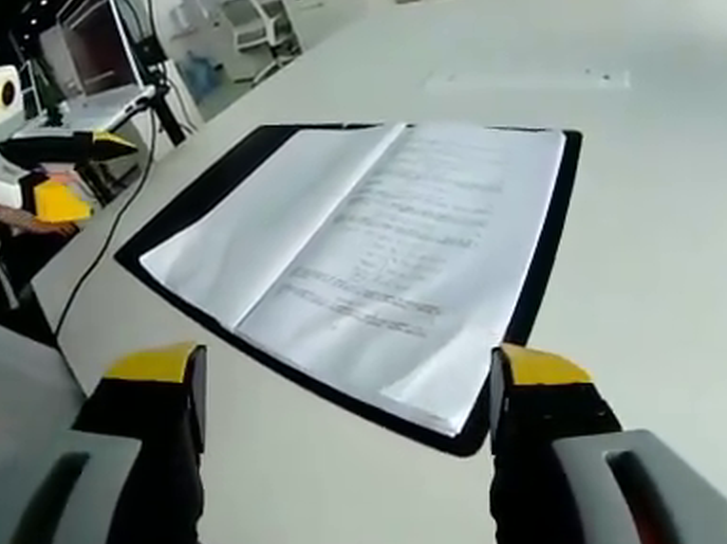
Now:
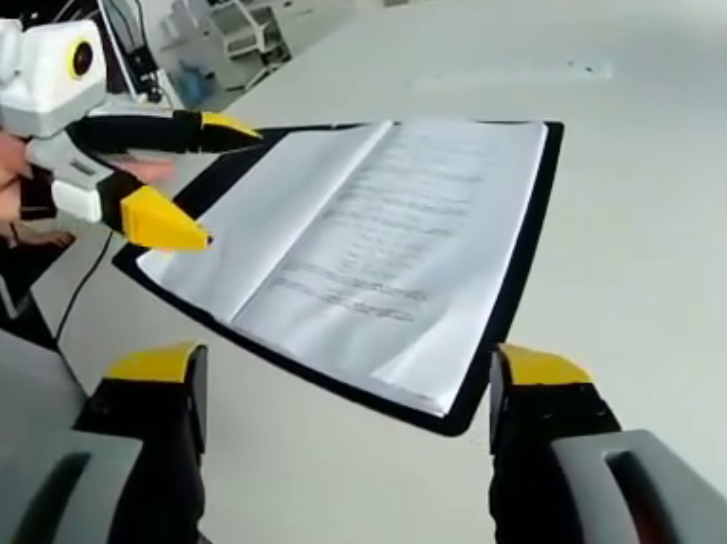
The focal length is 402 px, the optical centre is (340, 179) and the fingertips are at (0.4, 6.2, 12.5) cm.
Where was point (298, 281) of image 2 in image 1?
[307, 289]
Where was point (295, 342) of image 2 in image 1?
[302, 353]
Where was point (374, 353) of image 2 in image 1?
[386, 370]
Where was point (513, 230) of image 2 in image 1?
[531, 243]
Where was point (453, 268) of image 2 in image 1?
[469, 282]
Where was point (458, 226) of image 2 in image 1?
[474, 237]
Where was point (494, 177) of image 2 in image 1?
[511, 186]
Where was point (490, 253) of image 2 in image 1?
[507, 266]
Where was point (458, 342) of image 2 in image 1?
[473, 360]
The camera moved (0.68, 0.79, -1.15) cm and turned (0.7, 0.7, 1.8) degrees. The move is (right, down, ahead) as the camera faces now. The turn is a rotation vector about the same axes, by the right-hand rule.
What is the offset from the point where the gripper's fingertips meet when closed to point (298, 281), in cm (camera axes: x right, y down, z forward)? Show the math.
In image 1: (307, 289)
Lens distortion: too large to triangulate
Depth ~ 31.2 cm
Right of the camera ~ -3.3 cm
Down from the camera ~ 8.2 cm
Offset = (right, down, depth) - fingertips = (-3.3, 8.2, 31.2) - (0.4, 6.2, 12.5) = (-3.7, 2.0, 18.7) cm
Would closing now pinch that exact spot? no
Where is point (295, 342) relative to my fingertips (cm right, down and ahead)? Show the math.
In image 1: (302, 353)
Lens distortion: too large to triangulate
Depth ~ 26.3 cm
Right of the camera ~ -3.2 cm
Down from the camera ~ 11.4 cm
Offset = (right, down, depth) - fingertips = (-3.2, 11.4, 26.3) - (0.4, 6.2, 12.5) = (-3.6, 5.2, 13.8) cm
Would closing now pinch that exact spot? no
